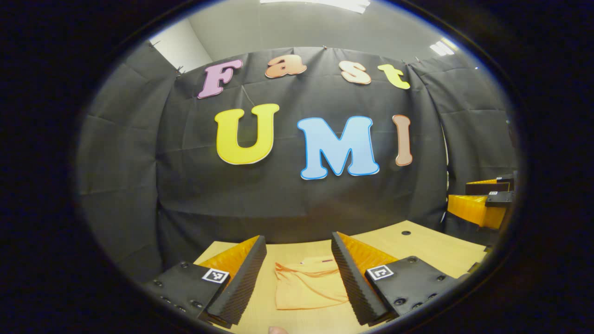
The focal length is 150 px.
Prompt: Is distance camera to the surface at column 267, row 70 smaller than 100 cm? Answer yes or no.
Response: Yes

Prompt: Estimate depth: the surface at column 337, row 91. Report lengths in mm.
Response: 676 mm or so.

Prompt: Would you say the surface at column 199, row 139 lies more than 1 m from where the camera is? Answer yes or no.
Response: No

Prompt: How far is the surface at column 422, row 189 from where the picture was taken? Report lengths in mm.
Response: Estimated at 632 mm.

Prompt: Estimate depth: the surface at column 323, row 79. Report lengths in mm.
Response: Looks like 670 mm.

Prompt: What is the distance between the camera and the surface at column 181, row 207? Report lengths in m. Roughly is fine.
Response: The depth is 0.62 m.

